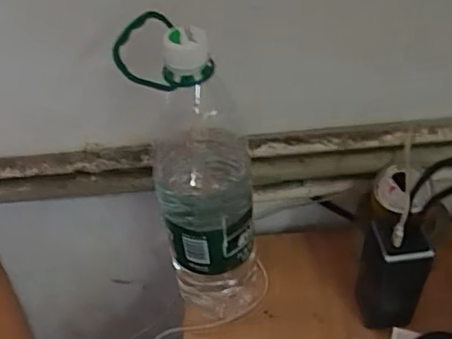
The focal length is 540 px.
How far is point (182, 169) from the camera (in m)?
0.467
